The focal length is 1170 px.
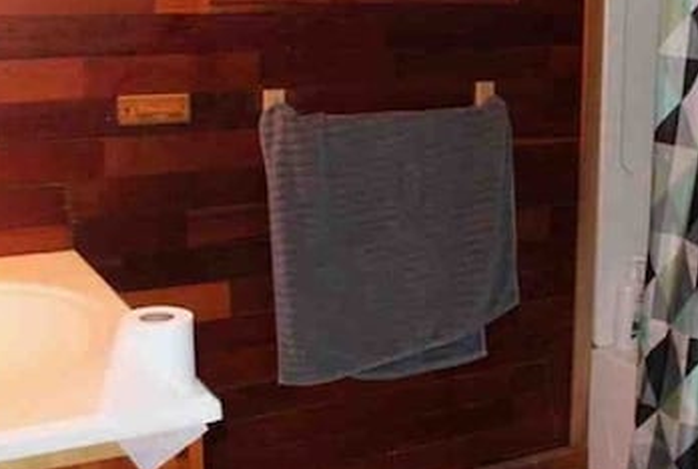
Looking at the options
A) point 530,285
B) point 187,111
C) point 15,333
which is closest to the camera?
point 15,333

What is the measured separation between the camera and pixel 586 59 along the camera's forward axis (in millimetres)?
2994

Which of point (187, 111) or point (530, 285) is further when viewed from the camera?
point (530, 285)

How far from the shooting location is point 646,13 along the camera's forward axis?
9.95 feet

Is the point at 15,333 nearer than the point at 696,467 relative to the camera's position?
Yes

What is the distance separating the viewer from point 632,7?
3008 mm

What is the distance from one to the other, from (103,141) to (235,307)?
1.66 ft

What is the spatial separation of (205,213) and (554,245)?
3.17 ft

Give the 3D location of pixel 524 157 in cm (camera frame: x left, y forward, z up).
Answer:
(-45, 298, 20)

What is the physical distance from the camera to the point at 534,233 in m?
3.05

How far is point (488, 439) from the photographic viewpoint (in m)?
3.16

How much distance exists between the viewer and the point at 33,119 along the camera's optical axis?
247 cm

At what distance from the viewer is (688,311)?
2.90 metres

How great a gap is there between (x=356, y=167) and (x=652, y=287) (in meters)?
0.87

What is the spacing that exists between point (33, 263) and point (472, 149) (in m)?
1.06

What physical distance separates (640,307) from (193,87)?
1344 millimetres

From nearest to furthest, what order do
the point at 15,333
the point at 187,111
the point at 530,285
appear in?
the point at 15,333, the point at 187,111, the point at 530,285

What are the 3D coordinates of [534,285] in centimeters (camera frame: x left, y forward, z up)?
(-49, 310, -14)

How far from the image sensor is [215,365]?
9.12 ft

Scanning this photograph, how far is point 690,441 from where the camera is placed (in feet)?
9.57

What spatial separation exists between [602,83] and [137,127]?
48.2 inches

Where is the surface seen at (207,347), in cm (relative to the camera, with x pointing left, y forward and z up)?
(32, 276, -26)
